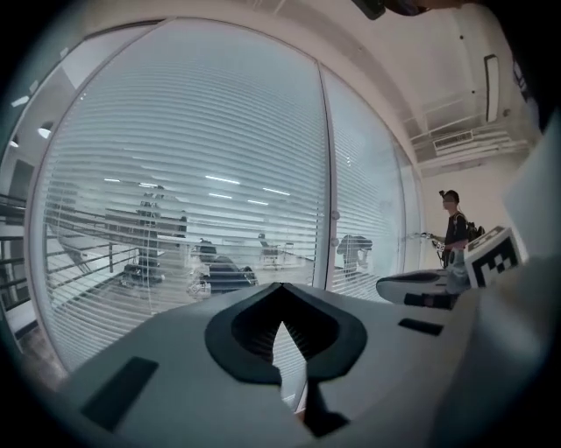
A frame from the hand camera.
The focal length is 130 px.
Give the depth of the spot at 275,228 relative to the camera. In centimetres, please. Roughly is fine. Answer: 46 centimetres
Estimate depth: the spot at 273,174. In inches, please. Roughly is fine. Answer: 19 inches
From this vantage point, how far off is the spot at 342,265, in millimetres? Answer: 604 millimetres
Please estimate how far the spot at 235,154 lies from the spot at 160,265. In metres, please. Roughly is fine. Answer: 0.41 metres
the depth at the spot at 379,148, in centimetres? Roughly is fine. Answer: 98 centimetres
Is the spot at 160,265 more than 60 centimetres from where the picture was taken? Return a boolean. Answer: False
